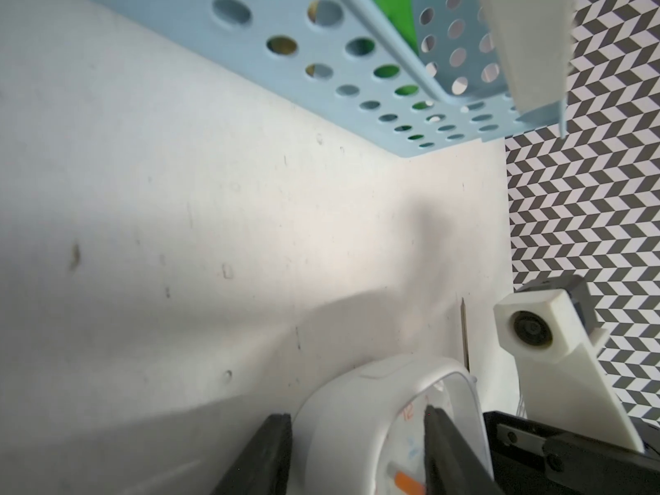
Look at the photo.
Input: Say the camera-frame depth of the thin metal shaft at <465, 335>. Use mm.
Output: Maybe 282 mm.
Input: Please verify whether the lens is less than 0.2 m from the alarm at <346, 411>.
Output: yes
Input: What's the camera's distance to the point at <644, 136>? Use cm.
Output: Close to 49 cm.
